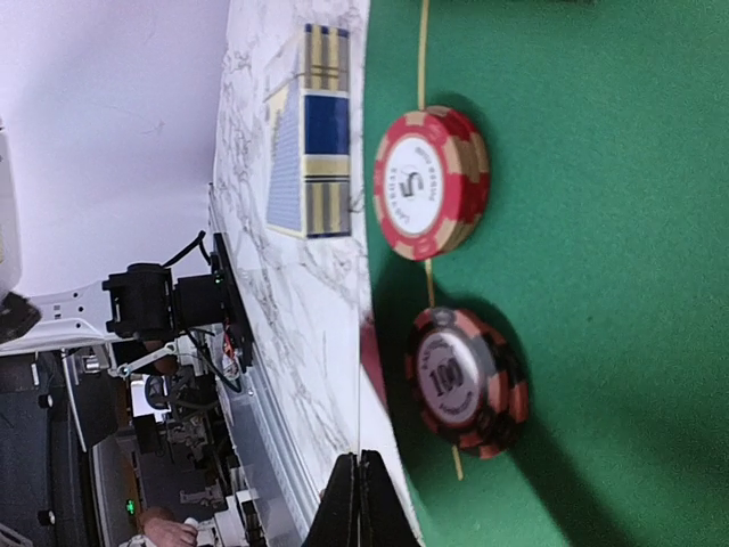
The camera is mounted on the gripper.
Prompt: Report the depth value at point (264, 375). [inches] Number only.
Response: 14.0

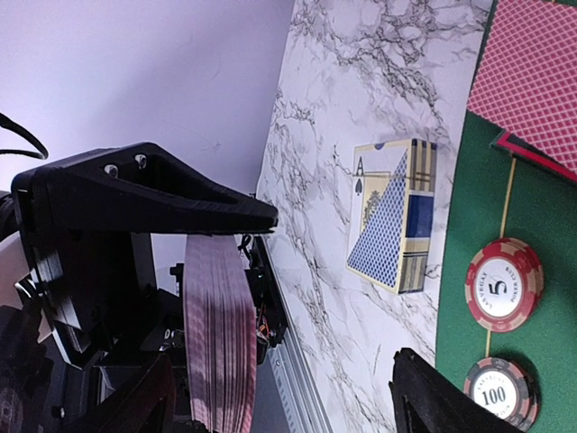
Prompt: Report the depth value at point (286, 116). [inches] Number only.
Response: 17.3

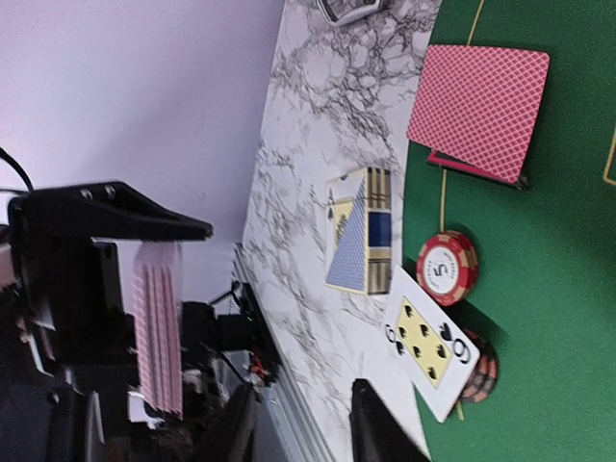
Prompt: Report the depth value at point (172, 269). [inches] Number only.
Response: 4.1

